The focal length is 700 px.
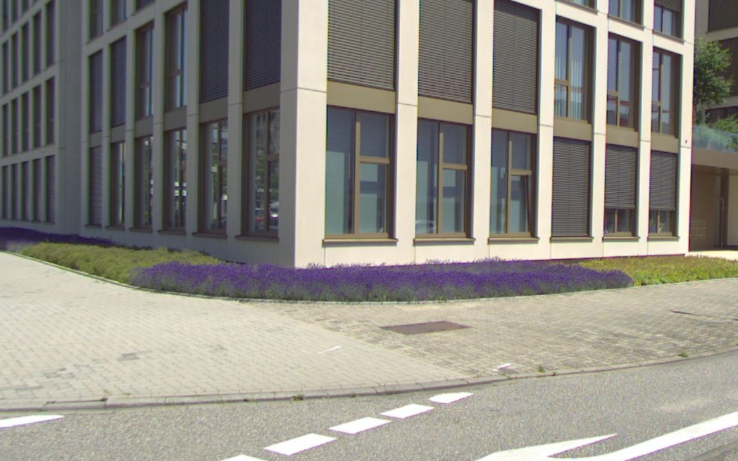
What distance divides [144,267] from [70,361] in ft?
22.9

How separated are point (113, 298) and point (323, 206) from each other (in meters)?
5.32

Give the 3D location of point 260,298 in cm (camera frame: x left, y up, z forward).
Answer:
(184, -113, 1209)

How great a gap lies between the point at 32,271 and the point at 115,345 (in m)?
9.47

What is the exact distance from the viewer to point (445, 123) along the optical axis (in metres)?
18.9

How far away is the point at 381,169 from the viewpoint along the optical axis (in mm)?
17455

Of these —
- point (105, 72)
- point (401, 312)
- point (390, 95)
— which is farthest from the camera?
point (105, 72)

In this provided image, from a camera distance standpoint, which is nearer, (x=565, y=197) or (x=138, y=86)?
(x=565, y=197)

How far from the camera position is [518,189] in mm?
20707

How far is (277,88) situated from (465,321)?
8.19 m

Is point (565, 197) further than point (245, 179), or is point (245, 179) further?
point (565, 197)

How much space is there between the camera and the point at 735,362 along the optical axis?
844 centimetres

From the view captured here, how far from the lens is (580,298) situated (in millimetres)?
13821

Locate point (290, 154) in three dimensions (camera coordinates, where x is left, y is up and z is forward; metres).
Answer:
(1.72, 1.62, 15.66)

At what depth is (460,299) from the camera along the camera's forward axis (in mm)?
12828

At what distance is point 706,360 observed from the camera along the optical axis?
8.59m

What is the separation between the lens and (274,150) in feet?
57.2

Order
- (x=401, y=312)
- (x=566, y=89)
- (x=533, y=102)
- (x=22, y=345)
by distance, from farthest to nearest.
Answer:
(x=566, y=89) > (x=533, y=102) > (x=401, y=312) > (x=22, y=345)

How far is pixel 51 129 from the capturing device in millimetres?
34466

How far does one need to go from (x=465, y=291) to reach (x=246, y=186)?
718 centimetres

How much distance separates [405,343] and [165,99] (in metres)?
15.8

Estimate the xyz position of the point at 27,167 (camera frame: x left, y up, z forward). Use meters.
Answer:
(17.38, 3.11, 36.70)

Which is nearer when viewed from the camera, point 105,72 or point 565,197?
point 565,197
